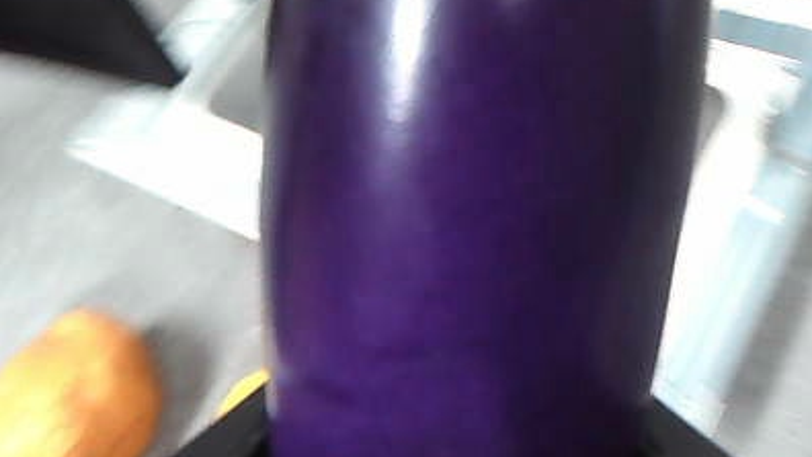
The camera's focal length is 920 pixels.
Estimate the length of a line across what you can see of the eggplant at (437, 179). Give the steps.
Real size ≈ 3.8 cm
Edges: (265, 174), (687, 188)
Size in pixels = √((687 - 265)² + (188 - 174)²) = 422 px
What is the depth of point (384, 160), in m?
0.07
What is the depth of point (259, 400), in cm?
10.9
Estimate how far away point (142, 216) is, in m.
0.45
